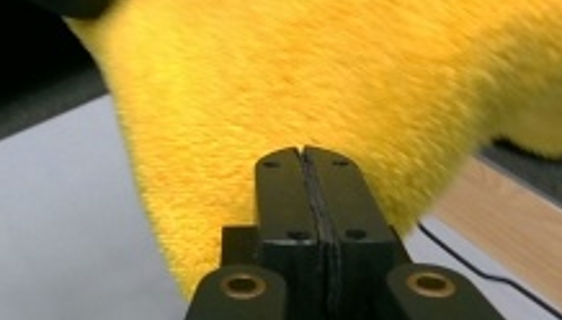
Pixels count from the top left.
| camera-to-surface at column 534, row 60 distance | 125 mm |
| depth separation the surface at column 375, row 215 to the surface at column 369, row 138 | 35 mm |
| estimated depth of the fabric located at column 295, row 63 | 138 mm |
| depth gap the surface at column 155, row 6 vs the surface at column 545, row 1 | 49 mm |
| the surface at column 112, row 184 distance from viewpoint | 446 mm |
| the surface at column 485, row 194 depth estimate | 464 mm |
